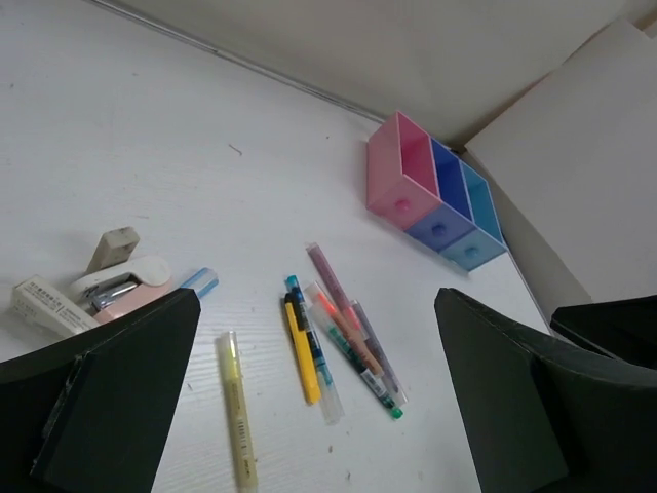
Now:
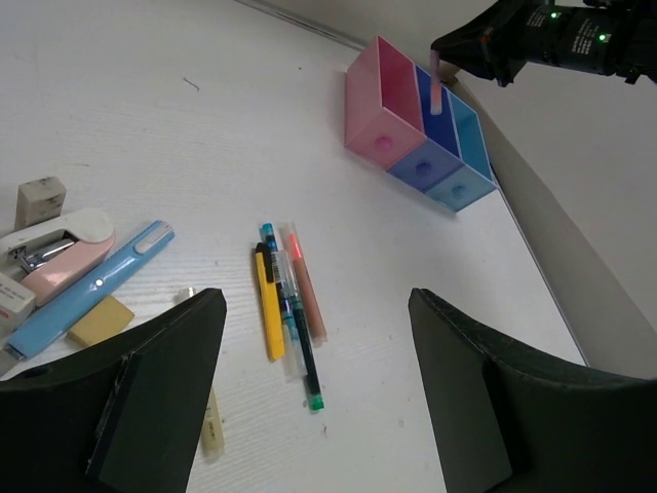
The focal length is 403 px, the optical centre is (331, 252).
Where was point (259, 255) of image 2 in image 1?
[289, 304]
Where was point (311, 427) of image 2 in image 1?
[336, 473]
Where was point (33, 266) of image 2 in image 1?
[104, 304]
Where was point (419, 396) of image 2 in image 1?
[437, 450]
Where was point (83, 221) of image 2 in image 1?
[147, 266]
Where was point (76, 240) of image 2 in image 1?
[139, 283]
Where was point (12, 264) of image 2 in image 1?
[84, 302]
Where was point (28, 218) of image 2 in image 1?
[104, 262]
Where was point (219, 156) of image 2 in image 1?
[257, 213]
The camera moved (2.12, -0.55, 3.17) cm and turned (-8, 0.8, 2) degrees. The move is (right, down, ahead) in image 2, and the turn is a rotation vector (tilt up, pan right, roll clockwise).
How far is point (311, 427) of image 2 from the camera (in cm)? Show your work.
In image 1: (336, 473)
Lens distortion: small
Without the rotation = (336, 473) rotated by (8, -0.8, -2) degrees = (337, 404)
Disparity in x = 337 - 311 = 26 px
Pixels from centre = 337 - 331 = 6 px
Depth = (focal length × move right - pixels from centre × move ahead) / disparity = (403 × 2.12 - 6 × 3.17) / 26 = (854.36 - 19.02) / 26 = 835.34 / 26 = 32.1 cm
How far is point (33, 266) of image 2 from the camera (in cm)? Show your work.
In image 1: (104, 304)
Lens distortion: small
Without the rotation = (104, 304) rotated by (8, -0.8, -2) degrees = (100, 256)
Disparity in x = 100 - 33 = 67 px
Pixels from centre = 100 - 331 = -231 px
Depth = (focal length × move right - pixels from centre × move ahead) / disparity = (403 × 2.12 - (-231) × 3.17) / 67 = (854.36 - (-732.27)) / 67 = 1586.63 / 67 = 23.7 cm
